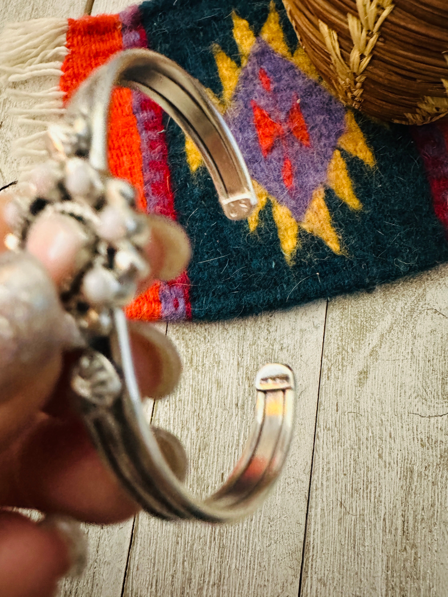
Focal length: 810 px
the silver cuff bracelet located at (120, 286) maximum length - 61 millimetres
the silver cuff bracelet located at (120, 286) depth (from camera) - 103 millimetres
